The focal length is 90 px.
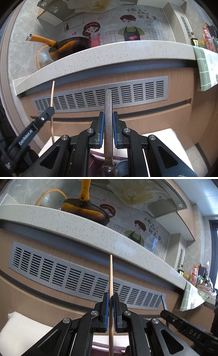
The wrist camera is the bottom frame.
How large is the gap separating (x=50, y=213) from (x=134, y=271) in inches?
10.94

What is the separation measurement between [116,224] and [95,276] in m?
0.732

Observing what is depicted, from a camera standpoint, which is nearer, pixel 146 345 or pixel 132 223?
pixel 146 345

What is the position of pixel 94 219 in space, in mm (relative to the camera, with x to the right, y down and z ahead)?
(-68, -229, 387)

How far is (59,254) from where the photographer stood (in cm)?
19.6

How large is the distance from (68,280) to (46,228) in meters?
0.139

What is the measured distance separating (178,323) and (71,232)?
0.267 meters

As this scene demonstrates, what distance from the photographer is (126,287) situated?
26.0cm

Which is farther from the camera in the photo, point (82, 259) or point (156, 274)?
point (156, 274)

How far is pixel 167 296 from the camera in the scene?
0.340 meters

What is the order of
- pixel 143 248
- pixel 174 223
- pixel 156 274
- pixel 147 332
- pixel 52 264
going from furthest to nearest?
pixel 174 223 > pixel 156 274 > pixel 143 248 > pixel 52 264 > pixel 147 332

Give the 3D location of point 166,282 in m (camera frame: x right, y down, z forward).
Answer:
(0.240, 0.059, 0.320)

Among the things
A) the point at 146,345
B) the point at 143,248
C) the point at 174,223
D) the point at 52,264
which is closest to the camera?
the point at 146,345

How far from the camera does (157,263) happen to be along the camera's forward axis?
25.7 centimetres

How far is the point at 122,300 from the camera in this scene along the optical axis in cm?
26.3

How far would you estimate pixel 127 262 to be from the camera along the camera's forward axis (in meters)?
0.235

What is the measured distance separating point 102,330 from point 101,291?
6.94 inches

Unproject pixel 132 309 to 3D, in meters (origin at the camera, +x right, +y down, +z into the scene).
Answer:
(0.081, 0.143, 0.281)

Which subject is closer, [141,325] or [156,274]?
[141,325]

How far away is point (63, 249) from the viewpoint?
0.198 metres

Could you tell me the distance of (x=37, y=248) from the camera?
0.173m

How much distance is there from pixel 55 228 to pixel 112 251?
14.5 cm

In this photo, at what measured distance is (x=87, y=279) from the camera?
223 millimetres
